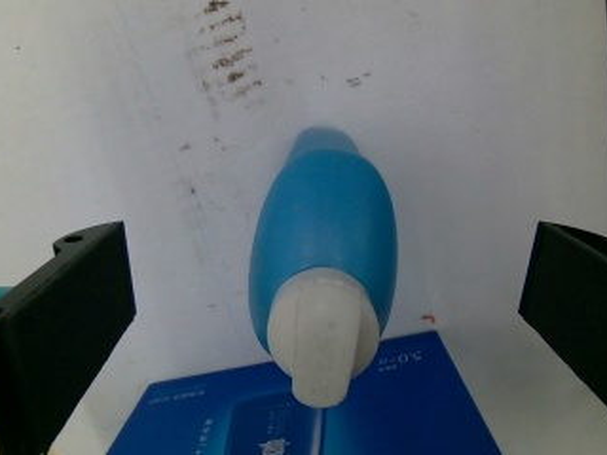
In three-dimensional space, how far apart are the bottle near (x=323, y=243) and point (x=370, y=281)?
The distance is about 2.0 centimeters.
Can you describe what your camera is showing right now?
I'm looking down at a blue container with a white cap, which sits between my two black gripper fingers. Part of a dark blue printed item shows at the bottom, and there are some dark marks on the pale surface.
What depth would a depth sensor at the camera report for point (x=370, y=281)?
The camera is 13.4 centimeters from point (x=370, y=281).
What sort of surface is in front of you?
It's a pale, whitish surface with some dark smudges and marks on it.
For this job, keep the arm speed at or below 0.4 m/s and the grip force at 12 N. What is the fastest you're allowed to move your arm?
0.4 m/s
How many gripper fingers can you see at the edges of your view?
I can see two gripper fingers, one on each side.
